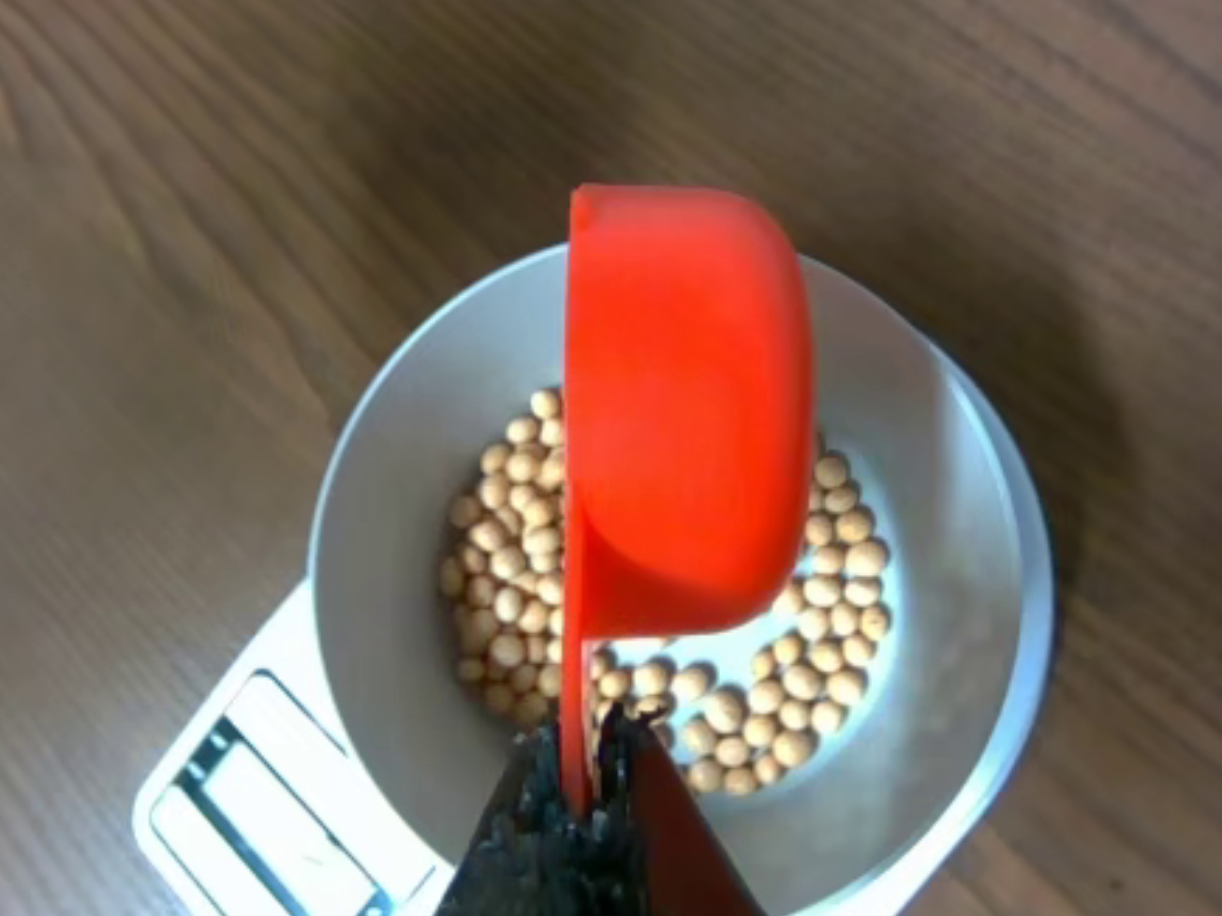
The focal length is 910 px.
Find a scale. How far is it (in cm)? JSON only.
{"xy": [279, 844], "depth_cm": 22.5}
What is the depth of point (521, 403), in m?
0.20
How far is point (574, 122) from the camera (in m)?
0.27
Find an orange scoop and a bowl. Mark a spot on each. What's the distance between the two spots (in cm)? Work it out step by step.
Orange scoop: pixel (686, 310), depth: about 10.4 cm
Bowl: pixel (824, 827), depth: about 15.5 cm
Offset across the image: about 8.4 cm
Depth offset = 15.5 - 10.4 = 5.1 cm
Straight-line distance = sqrt(offset across the image^2 + depth offset^2) = sqrt(8.4^2 + 5.1^2) = 9.8 cm
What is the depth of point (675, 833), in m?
0.07
